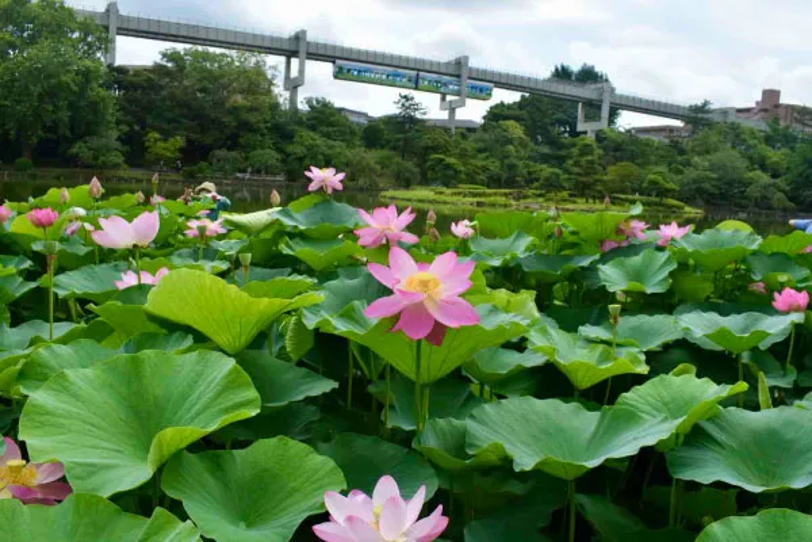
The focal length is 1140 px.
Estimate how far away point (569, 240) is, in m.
2.428
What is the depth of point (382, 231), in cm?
218.4
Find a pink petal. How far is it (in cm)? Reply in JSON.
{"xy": [454, 312], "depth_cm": 205.2}
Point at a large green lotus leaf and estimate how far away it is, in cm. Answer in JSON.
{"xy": [133, 413], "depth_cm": 205.6}
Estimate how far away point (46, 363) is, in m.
2.082
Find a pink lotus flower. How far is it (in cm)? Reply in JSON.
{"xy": [424, 294], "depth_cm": 205.1}
